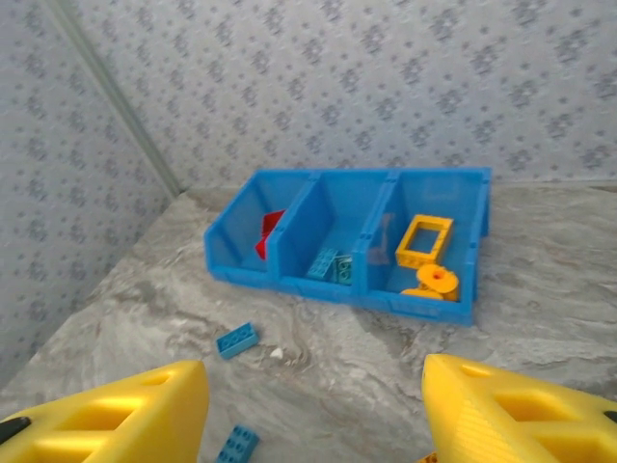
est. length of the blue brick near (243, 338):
0.063 meters.
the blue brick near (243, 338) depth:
0.595 meters.
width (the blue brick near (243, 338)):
0.037 meters.
